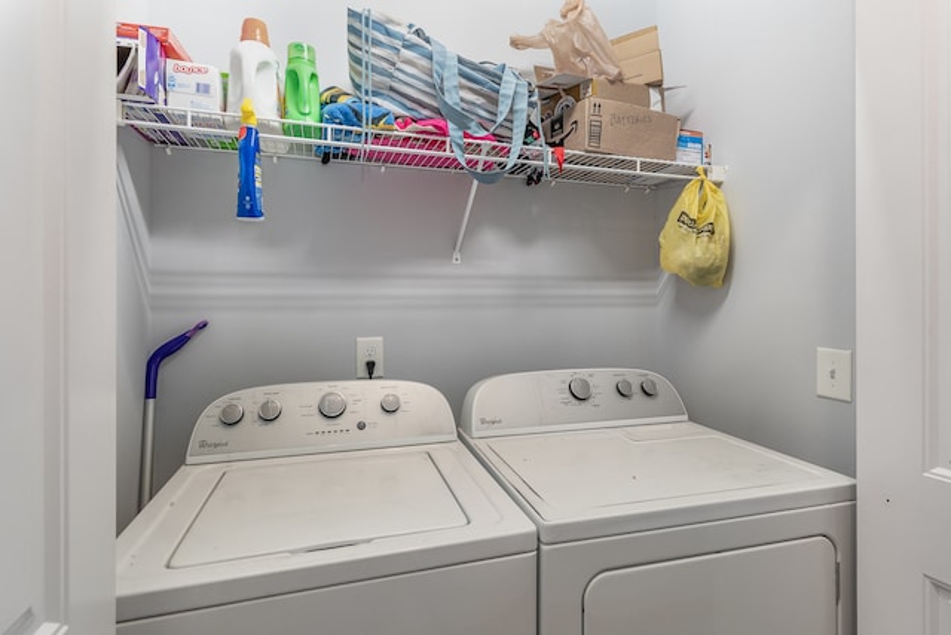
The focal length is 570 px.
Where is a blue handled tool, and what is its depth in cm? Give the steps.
Location: (150, 406)
Edge pixels: (138, 507), (173, 338)
Span in pixels = √((173 − 138)² + (507 − 338)²) = 173 px
Real span ≈ 41.8 cm
Distance = focal length × real span ÷ span in pixels = 570 × 41.8 ÷ 173 = 137.7 cm
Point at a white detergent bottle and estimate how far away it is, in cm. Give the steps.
Location: (256, 81)
Edge pixels: (245, 18), (269, 150)
Span in pixels = √((269 − 245)² + (150 − 18)²) = 134 px
Real span ≈ 29.1 cm
Distance = focal length × real span ÷ span in pixels = 570 × 29.1 ÷ 134 = 123.8 cm
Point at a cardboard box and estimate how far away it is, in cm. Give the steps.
Location: (615, 130)
Edge pixels: (546, 122), (676, 136)
Span in pixels = √((676 − 546)² + (136 − 122)²) = 131 px
Real span ≈ 33.0 cm
Distance = focal length × real span ÷ span in pixels = 570 × 33.0 ÷ 131 = 143.6 cm
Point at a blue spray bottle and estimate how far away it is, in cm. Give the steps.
Location: (248, 165)
Edge pixels: (247, 98), (251, 219)
Span in pixels = √((251 − 247)² + (219 − 98)²) = 121 px
Real span ≈ 24.5 cm
Distance = focal length × real span ÷ span in pixels = 570 × 24.5 ÷ 121 = 115.4 cm
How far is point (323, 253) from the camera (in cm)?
153.7
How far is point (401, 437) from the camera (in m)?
1.348
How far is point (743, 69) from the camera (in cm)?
148.2
